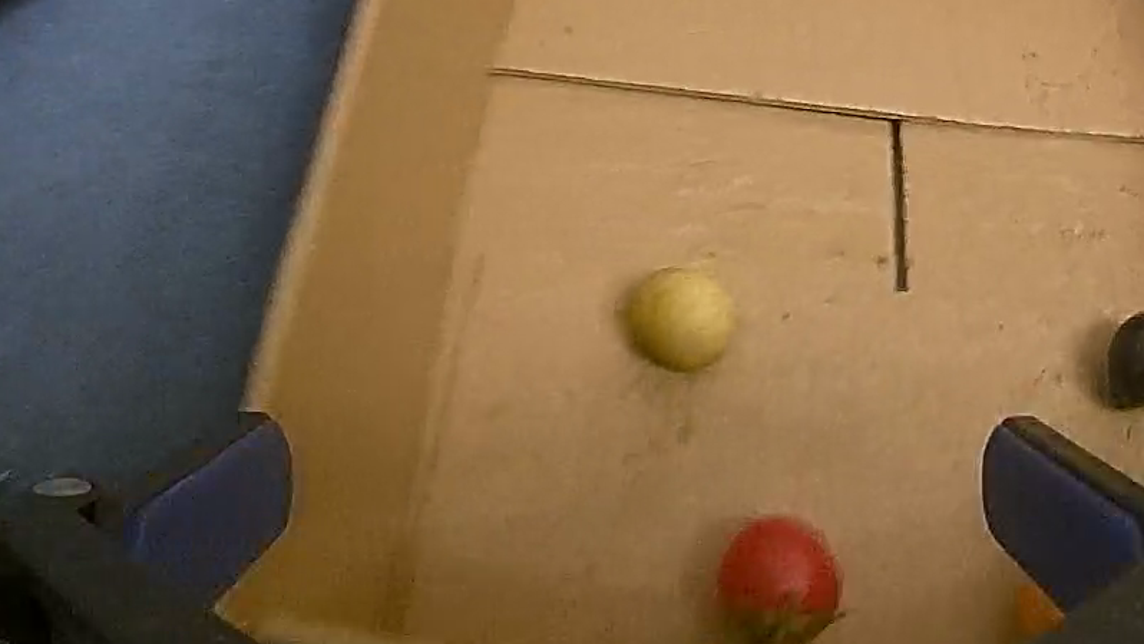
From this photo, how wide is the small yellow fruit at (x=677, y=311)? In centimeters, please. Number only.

2.9

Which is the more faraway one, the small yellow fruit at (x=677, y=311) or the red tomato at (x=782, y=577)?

small yellow fruit

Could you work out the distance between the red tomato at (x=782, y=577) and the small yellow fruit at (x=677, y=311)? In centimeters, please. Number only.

7.7

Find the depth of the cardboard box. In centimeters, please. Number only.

37.1

